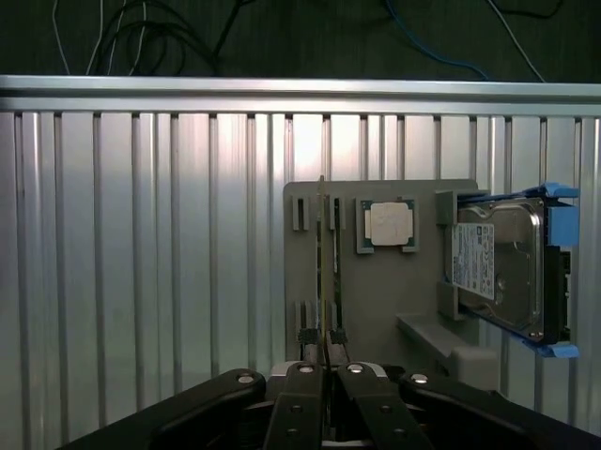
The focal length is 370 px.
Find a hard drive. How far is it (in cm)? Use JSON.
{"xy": [503, 266], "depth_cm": 28.1}
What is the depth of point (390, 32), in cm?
124.9
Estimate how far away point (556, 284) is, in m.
0.24
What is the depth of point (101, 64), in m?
1.21
